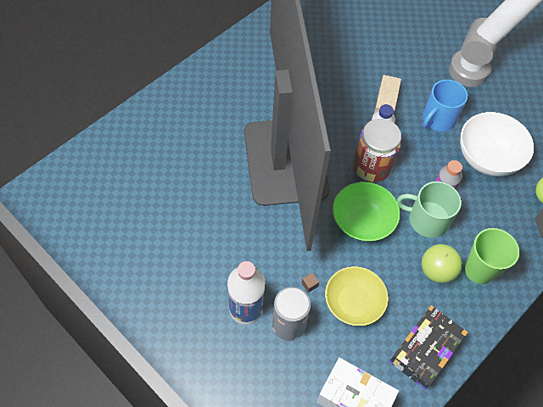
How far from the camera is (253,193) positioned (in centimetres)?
146.3

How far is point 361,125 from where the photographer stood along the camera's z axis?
1573 mm

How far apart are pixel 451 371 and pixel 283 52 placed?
0.70 meters

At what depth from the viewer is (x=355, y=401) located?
119.8 cm

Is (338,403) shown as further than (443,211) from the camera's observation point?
No

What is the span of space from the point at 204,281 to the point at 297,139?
34.9 cm

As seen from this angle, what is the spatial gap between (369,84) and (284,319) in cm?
68.4

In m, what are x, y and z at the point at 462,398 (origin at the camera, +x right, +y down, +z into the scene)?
(0.538, 0.548, 1.901)

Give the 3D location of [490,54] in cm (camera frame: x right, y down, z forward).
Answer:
(49.8, -33.8, 153.5)

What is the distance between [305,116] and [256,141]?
15.50 inches

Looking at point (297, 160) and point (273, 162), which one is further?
point (273, 162)

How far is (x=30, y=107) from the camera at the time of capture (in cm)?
234.1

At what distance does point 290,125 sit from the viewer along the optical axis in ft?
4.41

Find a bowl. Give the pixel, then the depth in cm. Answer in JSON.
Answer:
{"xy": [495, 144], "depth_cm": 155.2}

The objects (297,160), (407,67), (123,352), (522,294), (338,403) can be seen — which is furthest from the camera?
(407,67)

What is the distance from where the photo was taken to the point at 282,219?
1446mm

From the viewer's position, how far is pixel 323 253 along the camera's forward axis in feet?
4.62

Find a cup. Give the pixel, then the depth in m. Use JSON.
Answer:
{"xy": [493, 253], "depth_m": 1.385}

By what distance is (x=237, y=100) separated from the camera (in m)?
1.60
